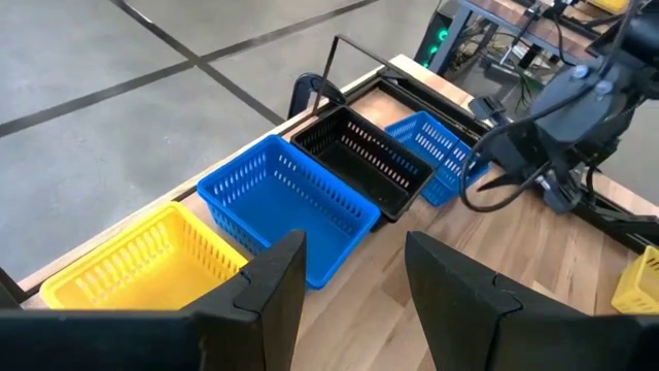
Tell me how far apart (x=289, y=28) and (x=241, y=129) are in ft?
4.253

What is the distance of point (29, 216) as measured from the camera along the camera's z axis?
4.188 ft

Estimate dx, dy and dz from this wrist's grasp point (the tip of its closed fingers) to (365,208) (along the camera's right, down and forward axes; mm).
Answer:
(26, 3, 254)

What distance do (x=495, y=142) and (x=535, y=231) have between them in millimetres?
250

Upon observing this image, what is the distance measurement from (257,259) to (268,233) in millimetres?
306

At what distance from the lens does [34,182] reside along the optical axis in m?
1.362

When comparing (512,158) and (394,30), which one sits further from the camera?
(394,30)

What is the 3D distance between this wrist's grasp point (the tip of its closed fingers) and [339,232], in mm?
306

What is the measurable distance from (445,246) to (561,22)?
1.755 meters

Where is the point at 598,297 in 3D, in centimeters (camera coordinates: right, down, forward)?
(40.3, 16.4, 49.8)

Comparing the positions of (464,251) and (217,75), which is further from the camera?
(217,75)

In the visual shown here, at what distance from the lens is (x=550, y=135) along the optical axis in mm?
341

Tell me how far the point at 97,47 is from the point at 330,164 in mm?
2185

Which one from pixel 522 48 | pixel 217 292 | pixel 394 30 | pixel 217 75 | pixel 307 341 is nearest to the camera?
pixel 217 292

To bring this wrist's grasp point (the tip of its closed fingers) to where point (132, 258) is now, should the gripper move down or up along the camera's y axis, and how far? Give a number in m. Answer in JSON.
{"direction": "down", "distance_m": 0.044}

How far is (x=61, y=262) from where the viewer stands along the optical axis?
13.24 inches

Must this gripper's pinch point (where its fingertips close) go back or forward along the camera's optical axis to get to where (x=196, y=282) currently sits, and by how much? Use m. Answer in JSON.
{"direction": "forward", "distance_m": 0.216}

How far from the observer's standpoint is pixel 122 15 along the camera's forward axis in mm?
2233

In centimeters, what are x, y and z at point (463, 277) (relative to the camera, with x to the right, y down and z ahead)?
(2.9, 1.9, 7.2)

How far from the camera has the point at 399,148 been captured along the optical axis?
47.2 centimetres

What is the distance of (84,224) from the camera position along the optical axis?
130.8 cm

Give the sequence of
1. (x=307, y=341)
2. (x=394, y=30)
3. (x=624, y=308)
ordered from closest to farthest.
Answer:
1. (x=307, y=341)
2. (x=624, y=308)
3. (x=394, y=30)

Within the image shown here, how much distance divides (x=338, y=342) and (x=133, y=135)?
166.1 centimetres

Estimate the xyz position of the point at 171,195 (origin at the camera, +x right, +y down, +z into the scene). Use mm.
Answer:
(-205, 8, 426)

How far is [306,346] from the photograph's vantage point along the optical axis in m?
0.357

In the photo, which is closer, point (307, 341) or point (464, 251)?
point (307, 341)

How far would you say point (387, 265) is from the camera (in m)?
0.445
